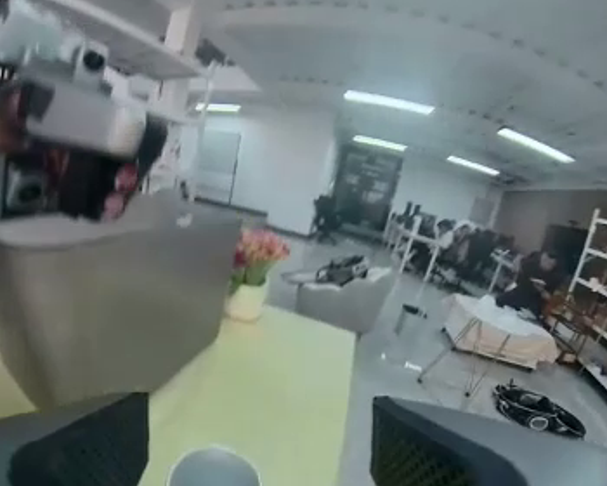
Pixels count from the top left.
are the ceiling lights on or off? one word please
on

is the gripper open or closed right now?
it's open

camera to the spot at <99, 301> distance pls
About 0.19 m.

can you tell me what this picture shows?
a wide-angle view of a bright office or lab space, with a pot of pink flowers on a pale yellow table up close and people at desks in the background.

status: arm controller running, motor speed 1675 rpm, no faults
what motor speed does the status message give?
1675 rpm

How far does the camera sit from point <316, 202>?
About 5.99 m.

